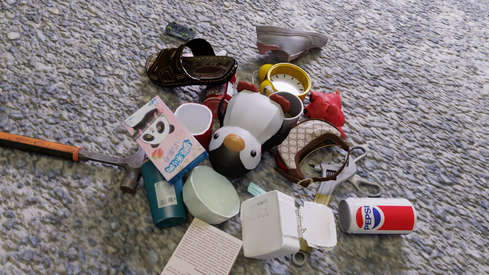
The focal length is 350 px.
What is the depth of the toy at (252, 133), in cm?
71.4
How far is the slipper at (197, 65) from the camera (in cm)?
81.7
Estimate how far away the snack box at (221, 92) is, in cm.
83.0
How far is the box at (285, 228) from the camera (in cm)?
64.1
